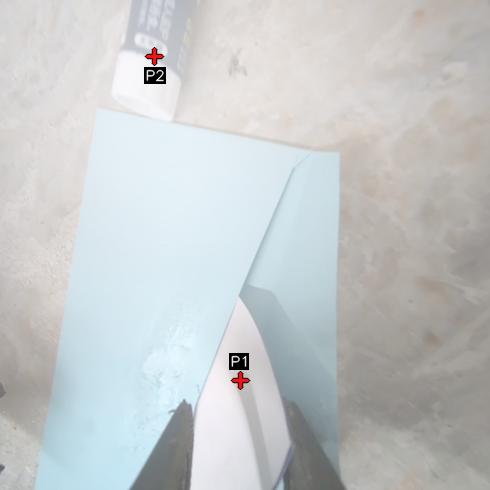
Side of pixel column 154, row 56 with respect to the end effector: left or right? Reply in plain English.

To line up with pixel column 154, row 56, the gripper must shift left.

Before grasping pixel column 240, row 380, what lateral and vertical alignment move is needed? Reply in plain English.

To point right at pixel column 240, row 380, I need to shift 0.003 m right and 0.006 m up.

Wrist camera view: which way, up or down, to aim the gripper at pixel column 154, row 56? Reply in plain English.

To face pixel column 154, row 56 head-on, the arm should shift in its camera frame up.

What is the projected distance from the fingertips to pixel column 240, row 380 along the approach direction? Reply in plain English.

In the gripper's forward direction, the gap from the tips to pixel column 240, row 380 measures 0.010 m.

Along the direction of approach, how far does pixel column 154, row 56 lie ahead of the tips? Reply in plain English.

In the gripper's forward direction, the gap from the tips to pixel column 154, row 56 measures 0.063 m.

